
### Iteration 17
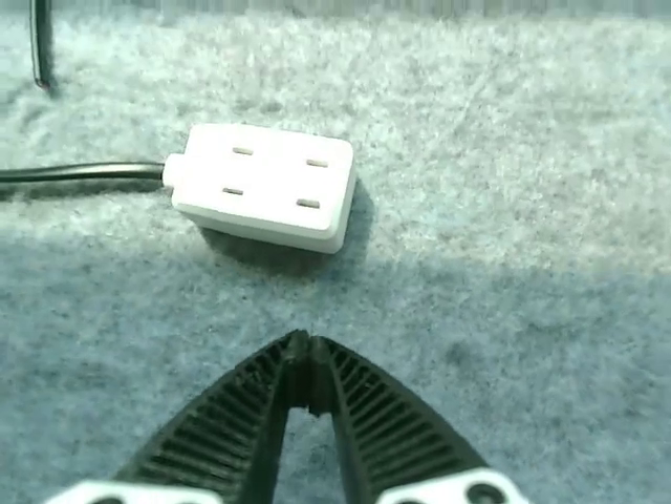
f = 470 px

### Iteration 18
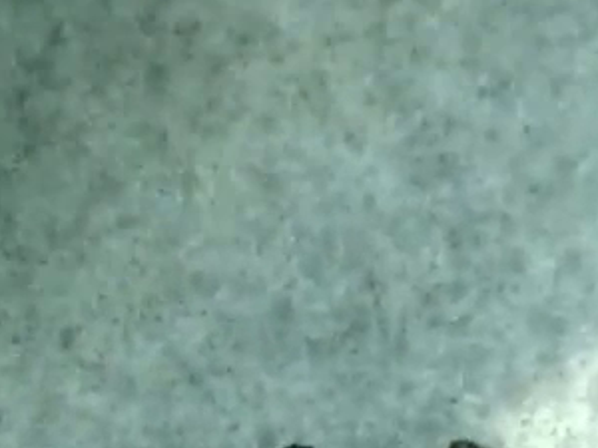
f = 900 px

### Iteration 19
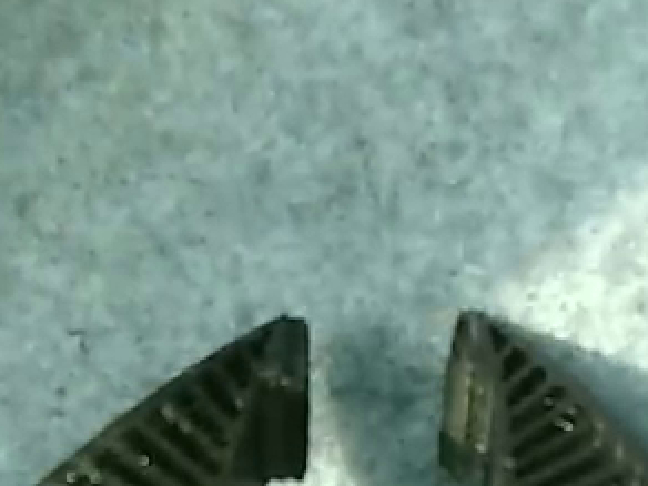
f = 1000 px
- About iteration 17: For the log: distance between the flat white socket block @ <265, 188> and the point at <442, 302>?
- approximately 63 millimeters
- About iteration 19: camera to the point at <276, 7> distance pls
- approximately 123 millimeters
